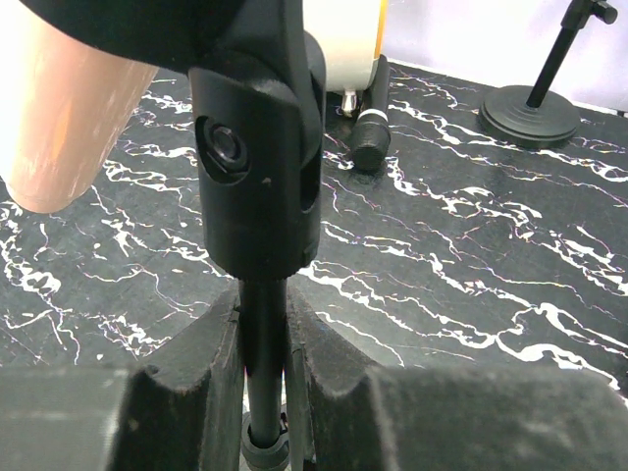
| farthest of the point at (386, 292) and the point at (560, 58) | The point at (560, 58). |
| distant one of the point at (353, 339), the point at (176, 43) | The point at (353, 339). |
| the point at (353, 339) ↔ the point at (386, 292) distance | 2.2 inches. |
